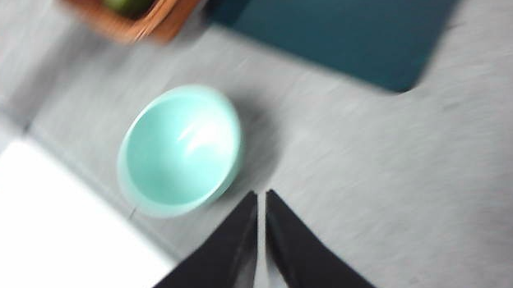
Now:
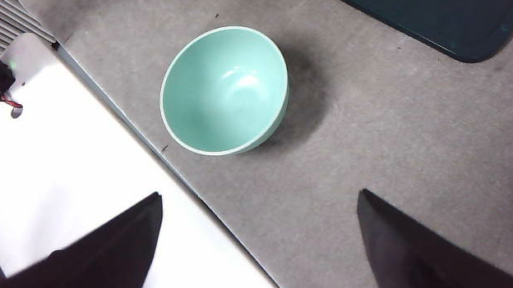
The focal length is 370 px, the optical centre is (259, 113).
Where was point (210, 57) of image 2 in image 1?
[167, 119]
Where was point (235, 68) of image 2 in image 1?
[192, 126]
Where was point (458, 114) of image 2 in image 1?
[396, 140]
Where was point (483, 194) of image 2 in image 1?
[430, 210]
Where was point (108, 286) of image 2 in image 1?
on the gripper
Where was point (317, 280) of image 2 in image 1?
out of view
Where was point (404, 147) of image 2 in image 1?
[355, 177]
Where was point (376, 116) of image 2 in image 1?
[325, 153]
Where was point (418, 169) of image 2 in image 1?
[370, 196]
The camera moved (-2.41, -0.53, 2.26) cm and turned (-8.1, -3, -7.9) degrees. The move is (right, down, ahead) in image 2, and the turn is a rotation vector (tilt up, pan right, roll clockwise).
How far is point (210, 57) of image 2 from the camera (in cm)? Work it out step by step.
In image 1: (167, 119)
Lens distortion: small
Without the rotation = (167, 119) rotated by (8.1, 3, 7.9) degrees = (190, 55)
Parallax in x = 190 - 210 = -20 px
Pixels from centre = 190 - 259 = -69 px
Depth = (focal length × move right - pixels from centre × move ahead) / parallax = (370 × (-2.41) - (-69) × 2.26) / (-20) = (-891.7 - (-155.94)) / (-20) = -735.76 / (-20) = 36.8 cm
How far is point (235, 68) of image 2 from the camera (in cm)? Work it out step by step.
In image 1: (192, 126)
Lens distortion: small
Without the rotation = (192, 126) rotated by (8.1, 3, 7.9) degrees = (214, 66)
Parallax in x = 214 - 235 = -21 px
Pixels from centre = 214 - 259 = -45 px
Depth = (focal length × move right - pixels from centre × move ahead) / parallax = (370 × (-2.41) - (-45) × 2.26) / (-21) = (-891.7 - (-101.7)) / (-21) = -790 / (-21) = 37.6 cm
